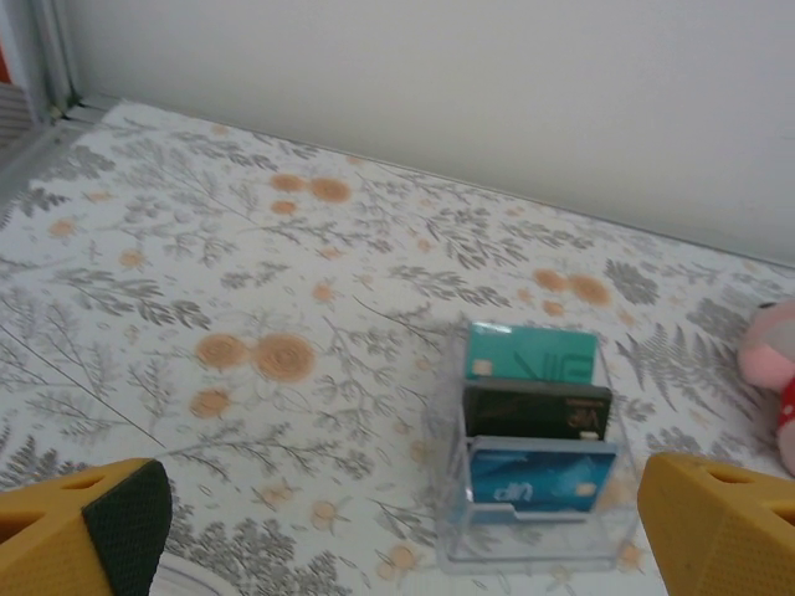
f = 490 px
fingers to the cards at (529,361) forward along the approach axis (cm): 18.3
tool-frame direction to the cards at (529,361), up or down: down
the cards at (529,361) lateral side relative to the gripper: right
